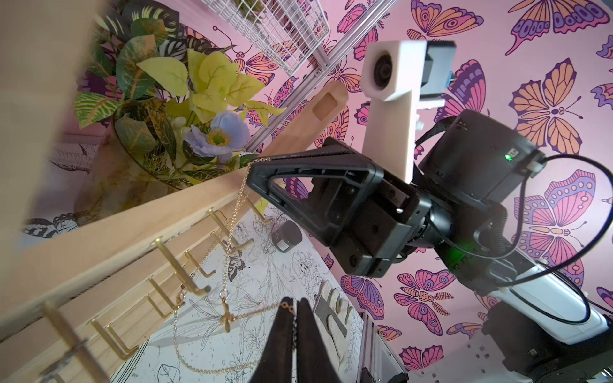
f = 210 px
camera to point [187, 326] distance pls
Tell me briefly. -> Around 33.0 centimetres.
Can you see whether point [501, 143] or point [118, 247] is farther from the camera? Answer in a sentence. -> Point [501, 143] lies farther out.
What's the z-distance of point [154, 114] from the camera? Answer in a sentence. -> The depth is 22.9 centimetres.
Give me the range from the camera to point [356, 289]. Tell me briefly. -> 78.4 centimetres.
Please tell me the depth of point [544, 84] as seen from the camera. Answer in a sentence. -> I'd estimate 53.4 centimetres.
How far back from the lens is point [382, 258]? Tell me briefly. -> About 14.0 centimetres.
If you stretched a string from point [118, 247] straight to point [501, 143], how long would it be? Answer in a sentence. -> I get 23.9 centimetres.
